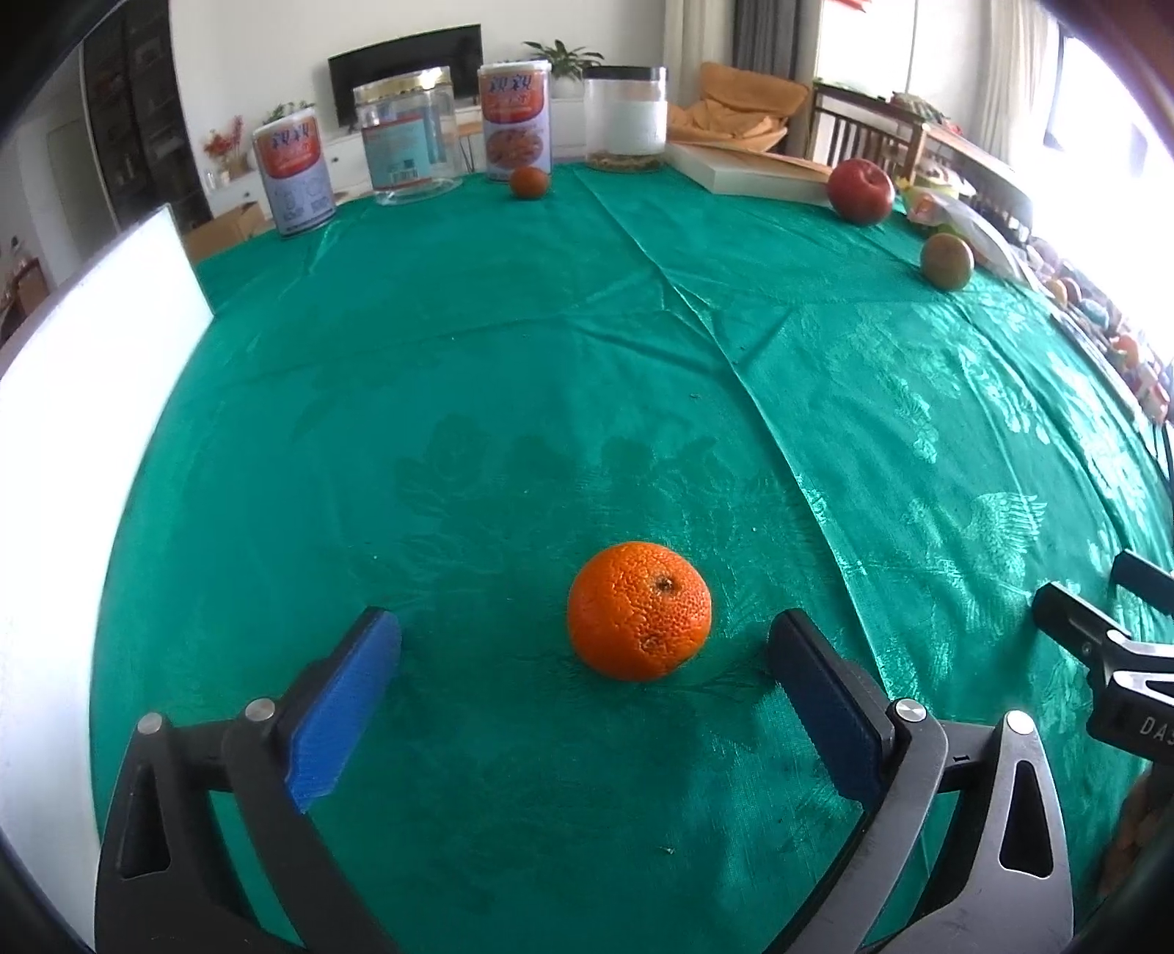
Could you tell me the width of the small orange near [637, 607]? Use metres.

Maybe 0.032m.

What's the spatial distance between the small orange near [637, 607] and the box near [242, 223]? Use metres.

Roughly 2.811m.

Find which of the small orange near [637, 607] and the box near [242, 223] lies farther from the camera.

That's the box.

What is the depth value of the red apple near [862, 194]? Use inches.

The depth is 11.1in.

